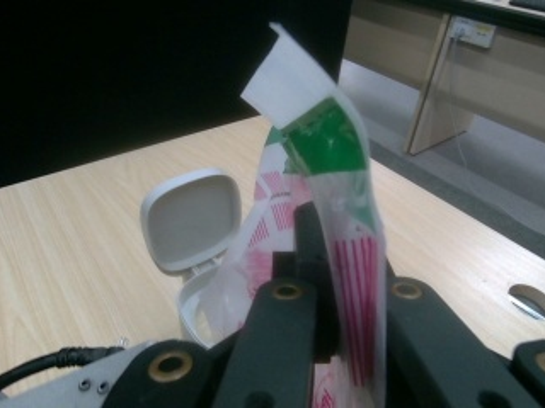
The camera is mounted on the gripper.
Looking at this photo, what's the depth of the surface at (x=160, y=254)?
10.5 inches
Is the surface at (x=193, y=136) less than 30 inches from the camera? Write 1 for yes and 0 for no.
1
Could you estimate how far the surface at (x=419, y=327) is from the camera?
2.4 inches
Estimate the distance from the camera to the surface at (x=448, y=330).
2.4 inches
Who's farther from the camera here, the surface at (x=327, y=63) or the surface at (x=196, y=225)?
the surface at (x=327, y=63)
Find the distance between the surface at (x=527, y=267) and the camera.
17.4 inches
